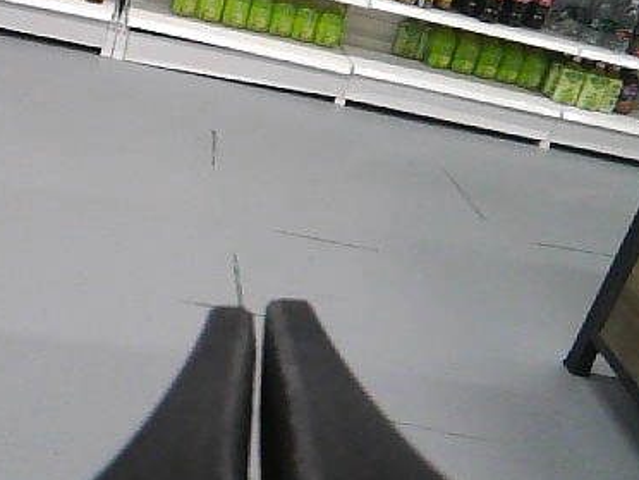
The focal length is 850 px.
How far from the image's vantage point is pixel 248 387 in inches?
4.38

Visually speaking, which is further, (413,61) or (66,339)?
(413,61)

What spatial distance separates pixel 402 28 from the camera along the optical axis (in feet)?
11.673

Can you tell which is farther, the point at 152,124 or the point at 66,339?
the point at 152,124

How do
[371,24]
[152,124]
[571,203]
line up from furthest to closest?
[371,24], [571,203], [152,124]

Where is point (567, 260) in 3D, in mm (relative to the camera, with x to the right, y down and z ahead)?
(733, 57, 2611)

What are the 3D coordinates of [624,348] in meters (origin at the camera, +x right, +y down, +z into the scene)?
(0.642, 0.224, 1.897)

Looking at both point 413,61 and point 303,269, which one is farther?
point 413,61

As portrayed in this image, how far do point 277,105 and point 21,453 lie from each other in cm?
197.7

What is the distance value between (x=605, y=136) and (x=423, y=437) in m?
2.300

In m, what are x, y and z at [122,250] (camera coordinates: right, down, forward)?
(-0.449, 0.025, 1.929)

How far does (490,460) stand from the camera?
1679 millimetres

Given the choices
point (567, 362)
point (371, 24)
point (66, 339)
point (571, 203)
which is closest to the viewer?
point (66, 339)

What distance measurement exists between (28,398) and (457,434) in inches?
31.79

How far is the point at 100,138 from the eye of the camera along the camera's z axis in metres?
2.430

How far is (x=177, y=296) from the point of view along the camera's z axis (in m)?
1.831

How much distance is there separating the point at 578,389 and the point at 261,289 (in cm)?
73.2

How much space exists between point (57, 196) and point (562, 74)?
7.501 feet

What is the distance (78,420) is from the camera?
1.437 metres

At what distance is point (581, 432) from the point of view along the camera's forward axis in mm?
1843

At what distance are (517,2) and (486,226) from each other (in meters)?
1.217

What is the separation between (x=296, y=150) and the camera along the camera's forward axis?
2774mm

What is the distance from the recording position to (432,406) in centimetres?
176.9
